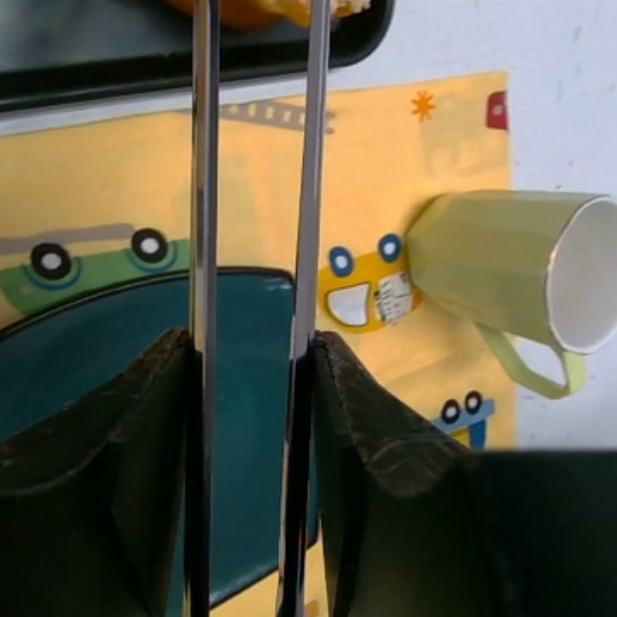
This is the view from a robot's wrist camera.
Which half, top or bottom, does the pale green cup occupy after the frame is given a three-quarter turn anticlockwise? Bottom.
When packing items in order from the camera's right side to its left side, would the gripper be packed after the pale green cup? Yes.
